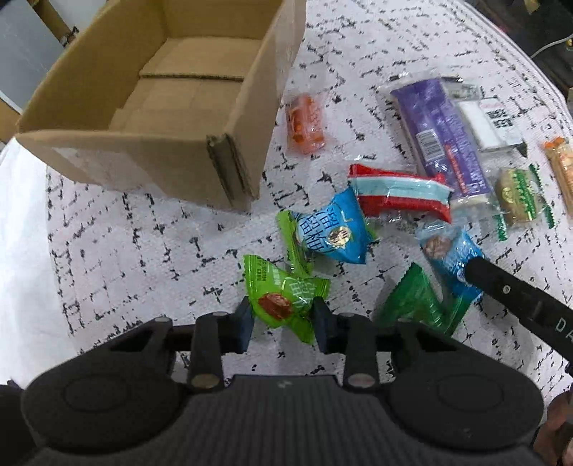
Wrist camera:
The spot at pixel (229, 152) is at a depth of 9.8 centimetres.
The spot at pixel (396, 220) lies at roughly 15.9 centimetres from the camera.
From the viewpoint of this photo, the spot at pixel (436, 257) is 16.3 centimetres away.
